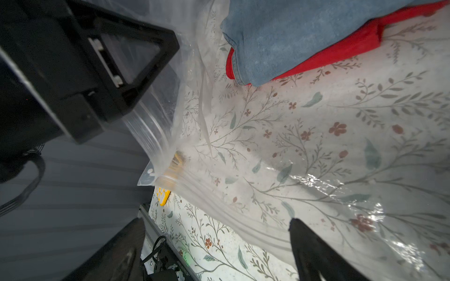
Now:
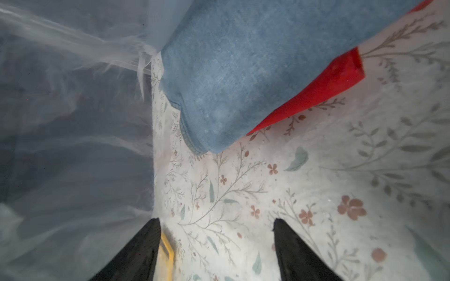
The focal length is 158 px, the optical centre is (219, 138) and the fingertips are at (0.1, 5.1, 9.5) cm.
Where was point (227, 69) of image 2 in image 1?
[294, 17]
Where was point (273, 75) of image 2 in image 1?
[327, 25]
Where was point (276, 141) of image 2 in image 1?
[302, 87]
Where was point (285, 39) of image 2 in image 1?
[344, 2]
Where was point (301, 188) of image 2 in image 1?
[309, 118]
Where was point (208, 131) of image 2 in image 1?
[259, 62]
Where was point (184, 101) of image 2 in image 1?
[243, 38]
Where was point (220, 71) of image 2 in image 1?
[287, 17]
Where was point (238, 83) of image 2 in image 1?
[299, 27]
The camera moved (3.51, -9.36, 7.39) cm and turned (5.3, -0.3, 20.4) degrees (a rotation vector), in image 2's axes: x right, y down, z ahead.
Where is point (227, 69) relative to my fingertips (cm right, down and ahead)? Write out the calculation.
Match in image 1: (294, 17)
Lens distortion: small, but non-square pixels can throw off triangulation
Depth ≈ 14.4 cm
Right of the camera ≈ 0.8 cm
Down from the camera ≈ -5.9 cm
From the fingertips = (right, down, depth) - fingertips = (0.8, -5.9, 14.4) - (0.1, 5.1, 9.5) = (0.7, -11.0, 4.9) cm
Between the fingers? no
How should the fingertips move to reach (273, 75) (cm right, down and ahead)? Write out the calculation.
Match in image 1: (327, 25)
Lens distortion: small, but non-square pixels can throw off triangulation
Depth ≈ 11.4 cm
Right of the camera ≈ 3.9 cm
Down from the camera ≈ -4.2 cm
From the fingertips = (right, down, depth) - fingertips = (3.9, -4.2, 11.4) - (0.1, 5.1, 9.5) = (3.8, -9.3, 1.9) cm
Between the fingers? no
